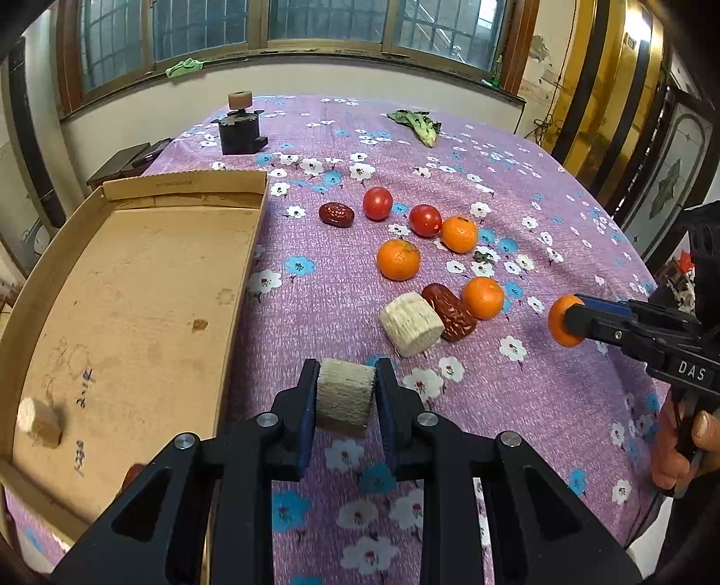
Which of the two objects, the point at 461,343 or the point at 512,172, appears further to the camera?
the point at 512,172

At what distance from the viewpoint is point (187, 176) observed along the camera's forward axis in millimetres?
218

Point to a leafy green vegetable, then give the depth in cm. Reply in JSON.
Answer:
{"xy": [421, 124], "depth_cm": 43.3}

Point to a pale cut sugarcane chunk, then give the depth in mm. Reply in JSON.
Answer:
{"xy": [344, 399], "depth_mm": 100}

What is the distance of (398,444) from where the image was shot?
0.072 meters

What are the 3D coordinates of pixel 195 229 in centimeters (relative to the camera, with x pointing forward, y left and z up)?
(22.1, 13.6, 5.9)

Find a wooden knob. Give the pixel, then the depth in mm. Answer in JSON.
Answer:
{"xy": [240, 100], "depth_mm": 282}

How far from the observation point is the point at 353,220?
0.243 meters

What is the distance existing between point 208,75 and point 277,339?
1.451 m

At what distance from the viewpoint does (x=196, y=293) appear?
0.179m

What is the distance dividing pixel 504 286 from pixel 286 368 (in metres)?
0.193

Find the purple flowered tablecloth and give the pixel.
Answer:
[563, 225]

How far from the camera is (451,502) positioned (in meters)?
0.047

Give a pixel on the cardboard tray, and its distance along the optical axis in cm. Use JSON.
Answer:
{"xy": [135, 288], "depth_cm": 17.0}

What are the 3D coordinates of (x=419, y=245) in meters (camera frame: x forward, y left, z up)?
(0.241, -0.066, 0.045)

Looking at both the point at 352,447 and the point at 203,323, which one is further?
the point at 203,323

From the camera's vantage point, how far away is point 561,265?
0.224 m

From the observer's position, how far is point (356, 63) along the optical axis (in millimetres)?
949

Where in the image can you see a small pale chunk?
(38, 419)

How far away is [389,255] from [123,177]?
55.53 inches

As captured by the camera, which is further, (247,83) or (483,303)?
(247,83)

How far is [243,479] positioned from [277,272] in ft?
0.546

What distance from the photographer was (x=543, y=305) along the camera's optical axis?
212mm
